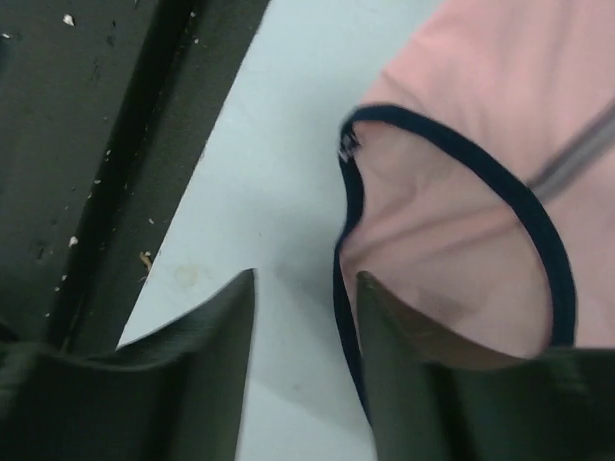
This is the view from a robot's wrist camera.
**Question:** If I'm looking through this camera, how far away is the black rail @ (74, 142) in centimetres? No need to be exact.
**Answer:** 16 centimeters

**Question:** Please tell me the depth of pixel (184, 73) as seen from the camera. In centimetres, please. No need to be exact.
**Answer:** 16 centimeters

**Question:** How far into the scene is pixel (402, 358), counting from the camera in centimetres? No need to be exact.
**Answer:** 8 centimeters

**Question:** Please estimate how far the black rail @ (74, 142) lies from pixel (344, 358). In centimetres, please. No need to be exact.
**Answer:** 15 centimeters

